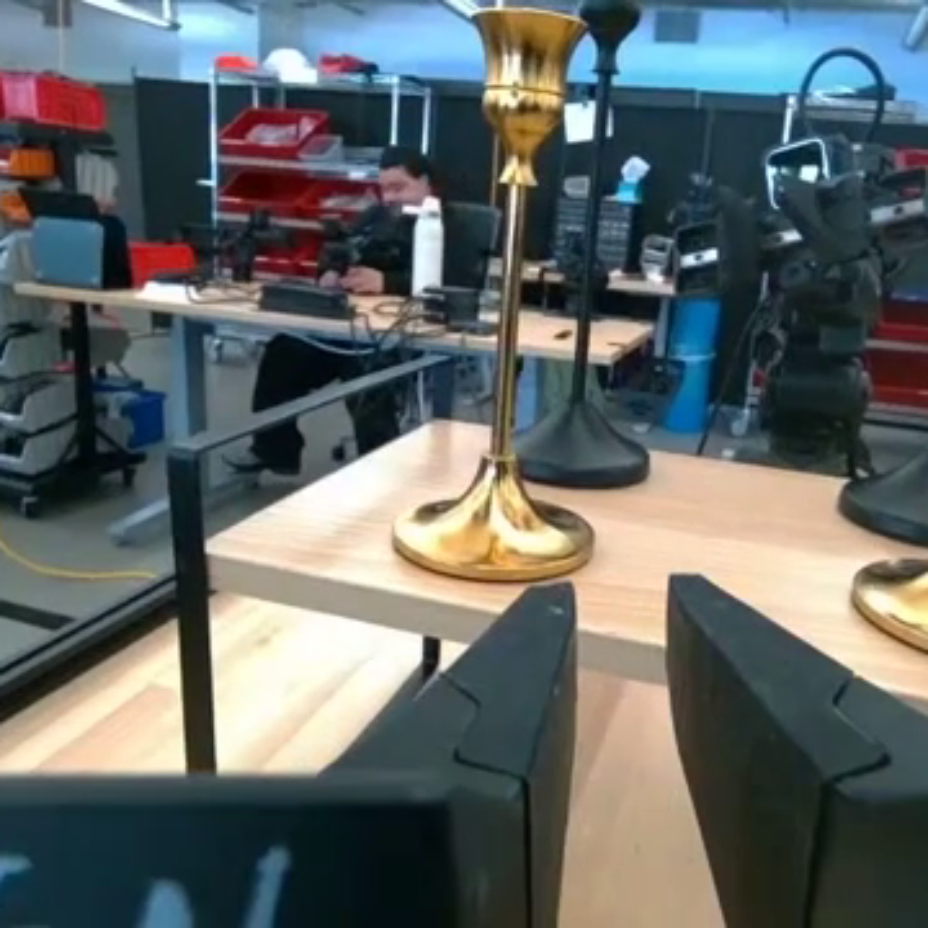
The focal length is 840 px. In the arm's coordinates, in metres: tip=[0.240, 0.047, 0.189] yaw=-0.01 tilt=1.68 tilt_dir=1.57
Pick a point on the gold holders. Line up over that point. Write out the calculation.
Gold holders: at (491, 527)
Where the gripper would land: below the image
Gap right in the image: about -0.026 m
Gap up in the image: about 0.153 m
Image right, in the arm's axes = (cos(yaw), sin(yaw)) = (cos(-0.01), sin(-0.01)) = (1.000, -0.010)
Image up, in the arm's axes = (-sin(yaw), cos(yaw)) = (0.010, 1.000)
Move = gap right * image right + gap up * image up = -0.026 * (1.000, -0.010) + 0.153 * (0.010, 1.000) = (-0.024, 0.153) m
New position = tip + move = (0.240, 0.047) + (-0.024, 0.153) = (0.216, 0.200) m
Distance to move = sqrt((-0.024)^2 + 0.153^2) = 0.155 m
Already lined up (within 0.02 m)? 0.155 >= 0.02, so no
